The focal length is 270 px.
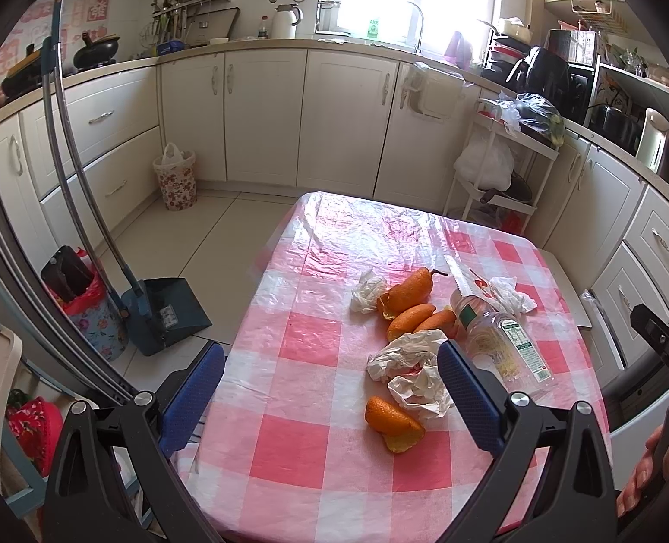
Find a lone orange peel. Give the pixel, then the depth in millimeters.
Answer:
[392, 422], 180 millimeters

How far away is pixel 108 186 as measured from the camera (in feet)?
2.51

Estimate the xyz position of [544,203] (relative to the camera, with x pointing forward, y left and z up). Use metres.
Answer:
(0.867, -0.918, 0.294)

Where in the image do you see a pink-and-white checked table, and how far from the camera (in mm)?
(332, 454), 173 mm

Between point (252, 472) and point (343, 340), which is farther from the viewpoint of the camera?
point (343, 340)

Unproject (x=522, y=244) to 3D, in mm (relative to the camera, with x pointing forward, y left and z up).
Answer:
(447, -388, 54)

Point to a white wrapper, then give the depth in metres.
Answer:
[511, 293], 0.307 metres

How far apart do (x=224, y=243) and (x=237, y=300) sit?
30.7 cm

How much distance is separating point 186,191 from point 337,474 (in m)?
1.29

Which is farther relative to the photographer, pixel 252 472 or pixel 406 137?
pixel 406 137

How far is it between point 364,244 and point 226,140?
3.450 ft

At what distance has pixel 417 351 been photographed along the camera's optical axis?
221 mm

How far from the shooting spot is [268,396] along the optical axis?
0.20 m

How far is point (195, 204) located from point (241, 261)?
53.0 centimetres

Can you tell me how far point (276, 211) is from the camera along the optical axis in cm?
119.2

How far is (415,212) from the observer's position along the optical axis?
471 millimetres

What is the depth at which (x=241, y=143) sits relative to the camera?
3.550 ft

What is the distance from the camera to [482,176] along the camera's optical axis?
826mm

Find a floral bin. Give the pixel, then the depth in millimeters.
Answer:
[176,176], 1003 millimeters

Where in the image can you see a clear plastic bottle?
(502,344)

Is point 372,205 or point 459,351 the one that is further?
point 372,205

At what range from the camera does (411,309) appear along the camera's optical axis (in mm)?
276

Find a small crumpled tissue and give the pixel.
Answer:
(366, 290)
